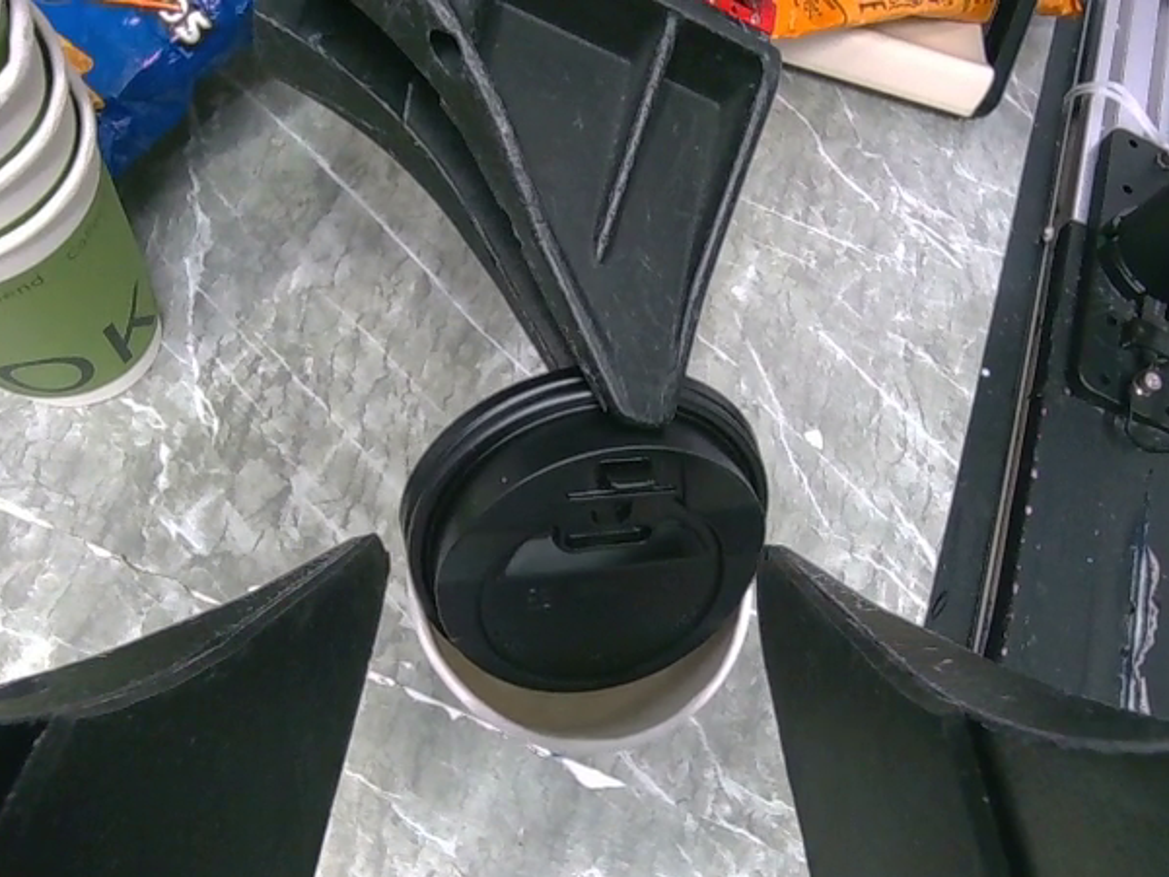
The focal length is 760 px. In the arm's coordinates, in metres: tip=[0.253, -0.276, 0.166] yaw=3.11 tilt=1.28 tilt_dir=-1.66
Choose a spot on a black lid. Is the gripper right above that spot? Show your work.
Black lid: pixel (586, 545)
Going straight down, the gripper lands at: (561, 574)
Offset right in the picture ≈ 0.005 m
Offset up in the picture ≈ 0.006 m
Picture right, in the arm's axes = (cos(yaw), sin(yaw)) = (cos(3.11), sin(3.11)) = (-1.000, 0.032)
Picture up, in the arm's axes = (-sin(yaw), cos(yaw)) = (-0.032, -1.000)
Move = offset right × picture right + offset up × picture up = 0.005 × (-1.000, 0.032) + 0.006 × (-0.032, -1.000) = (-0.005, -0.006) m
New position = tip + move = (0.253, -0.276) + (-0.005, -0.006) = (0.248, -0.282) m
Length of the move = √((-0.005)² + (-0.006)²) = 0.008 m
Lined up (within 0.02 m)? 0.008 < 0.02, so yes
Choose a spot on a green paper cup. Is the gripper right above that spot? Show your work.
Green paper cup: pixel (67, 302)
Going straight down, the gripper lands at: (561, 574)
Offset right in the picture ≈ -0.145 m
Offset up in the picture ≈ 0.092 m
Picture right, in the arm's axes = (cos(yaw), sin(yaw)) = (cos(3.11), sin(3.11)) = (-1.000, 0.032)
Picture up, in the arm's axes = (-sin(yaw), cos(yaw)) = (-0.032, -1.000)
Move = offset right × picture right + offset up × picture up = -0.145 × (-1.000, 0.032) + 0.092 × (-0.032, -1.000) = (0.142, -0.097) m
New position = tip + move = (0.253, -0.276) + (0.142, -0.097) = (0.395, -0.373) m
Length of the move = √(0.142² + (-0.097)²) = 0.172 m
Lined up (within 0.02 m)? 0.172 ≥ 0.02, so no
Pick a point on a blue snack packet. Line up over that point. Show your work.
Blue snack packet: pixel (141, 53)
Going straight down, the gripper lands at: (561, 574)
Offset right in the picture ≈ -0.156 m
Offset up in the picture ≈ 0.211 m
Picture right, in the arm's axes = (cos(yaw), sin(yaw)) = (cos(3.11), sin(3.11)) = (-1.000, 0.032)
Picture up, in the arm's axes = (-sin(yaw), cos(yaw)) = (-0.032, -1.000)
Move = offset right × picture right + offset up × picture up = -0.156 × (-1.000, 0.032) + 0.211 × (-0.032, -1.000) = (0.149, -0.216) m
New position = tip + move = (0.253, -0.276) + (0.149, -0.216) = (0.402, -0.492) m
Length of the move = √(0.149² + (-0.216)²) = 0.262 m
Lined up to begin with (within 0.02 m)? 0.262 ≥ 0.02, so no
